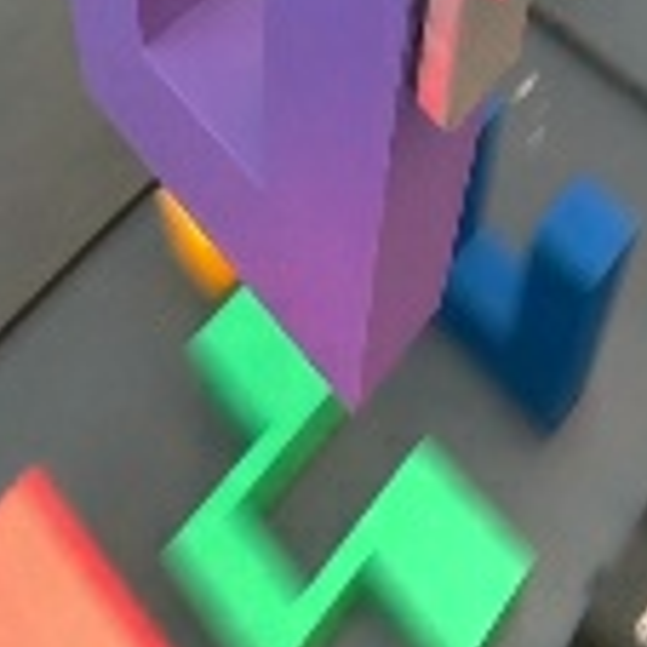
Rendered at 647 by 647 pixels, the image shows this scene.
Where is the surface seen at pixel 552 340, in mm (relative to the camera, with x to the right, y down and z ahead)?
(97, 5, 385)

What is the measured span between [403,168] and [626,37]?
39.6 cm

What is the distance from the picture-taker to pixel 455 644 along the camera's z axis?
1.195 feet

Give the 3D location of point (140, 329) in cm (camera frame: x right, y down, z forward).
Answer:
(-9.3, 0.1, 45.9)

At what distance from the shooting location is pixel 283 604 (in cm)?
37.0

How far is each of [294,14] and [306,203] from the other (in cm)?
3.9

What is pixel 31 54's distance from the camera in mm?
445

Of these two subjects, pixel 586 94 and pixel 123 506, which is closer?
pixel 123 506

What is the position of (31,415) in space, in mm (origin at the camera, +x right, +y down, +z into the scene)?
(-141, 32, 440)

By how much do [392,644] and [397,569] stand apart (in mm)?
32

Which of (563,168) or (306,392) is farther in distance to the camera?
(563,168)

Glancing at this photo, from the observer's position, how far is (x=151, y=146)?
24.0cm

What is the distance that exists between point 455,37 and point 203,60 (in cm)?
10.0

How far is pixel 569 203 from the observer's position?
1.182ft

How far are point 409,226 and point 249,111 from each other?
0.050 metres

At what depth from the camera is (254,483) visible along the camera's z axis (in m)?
0.394

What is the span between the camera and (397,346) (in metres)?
0.219

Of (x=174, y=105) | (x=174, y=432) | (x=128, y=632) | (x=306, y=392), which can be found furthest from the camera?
(x=174, y=432)

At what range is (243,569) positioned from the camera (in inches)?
14.82

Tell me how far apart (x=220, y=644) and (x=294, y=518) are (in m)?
0.052

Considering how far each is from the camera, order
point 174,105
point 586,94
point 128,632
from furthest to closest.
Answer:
point 586,94 > point 128,632 > point 174,105

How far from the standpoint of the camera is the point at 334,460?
0.429m

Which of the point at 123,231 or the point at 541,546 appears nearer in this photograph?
the point at 541,546
